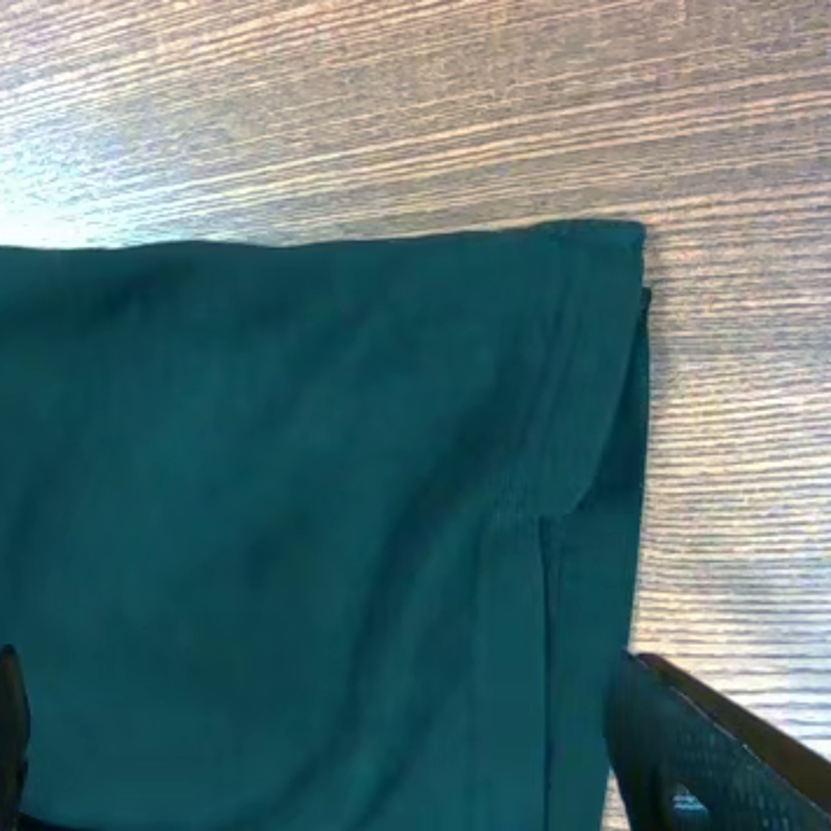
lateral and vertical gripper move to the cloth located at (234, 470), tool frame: left by 0.030 m; down by 0.039 m
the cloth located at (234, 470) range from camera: 0.225 m
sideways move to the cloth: left by 0.030 m
